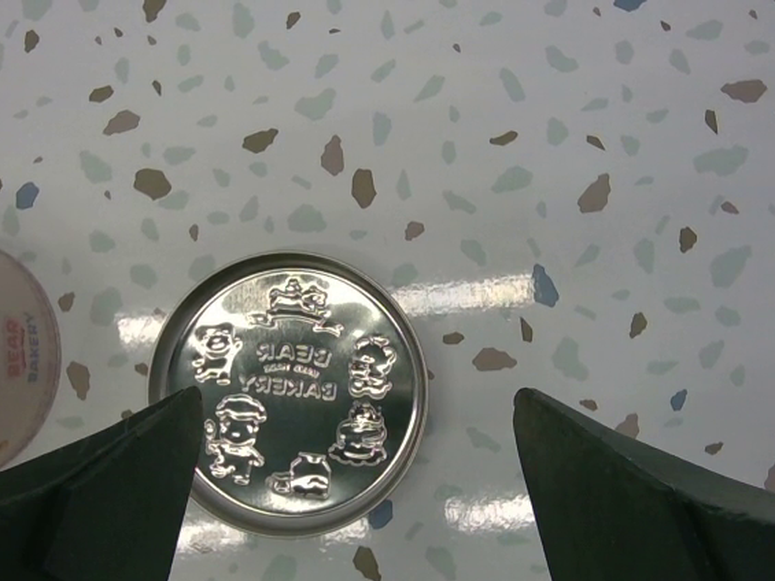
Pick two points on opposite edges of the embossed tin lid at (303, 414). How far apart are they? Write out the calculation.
Physical size ≈ 14.0 cm
Opposite edges: (236, 264), (350, 520)
Size in pixels = √((350 − 236)² + (520 − 264)²) = 280 px
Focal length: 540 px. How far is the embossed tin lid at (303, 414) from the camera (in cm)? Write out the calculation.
Distance = focal length × physical size / size in pixels = 540 × 14.0 / 280 = 27.0 cm
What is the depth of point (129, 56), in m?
0.288
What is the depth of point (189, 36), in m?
0.286
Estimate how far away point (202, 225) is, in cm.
28.1
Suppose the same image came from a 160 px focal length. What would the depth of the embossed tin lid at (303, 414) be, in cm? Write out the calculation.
Distance = focal length × physical size / size in pixels = 160 × 14.0 / 280 = 8.0 cm
